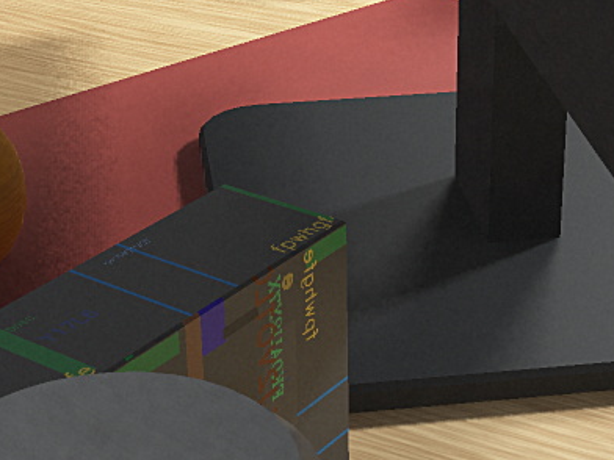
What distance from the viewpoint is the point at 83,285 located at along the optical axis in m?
0.360

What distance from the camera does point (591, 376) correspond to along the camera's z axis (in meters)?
0.475

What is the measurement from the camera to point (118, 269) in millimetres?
366

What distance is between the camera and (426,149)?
0.615 meters

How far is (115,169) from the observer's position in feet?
2.063

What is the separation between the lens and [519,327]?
495 mm

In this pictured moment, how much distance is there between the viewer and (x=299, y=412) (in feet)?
1.284

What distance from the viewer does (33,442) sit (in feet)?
0.812
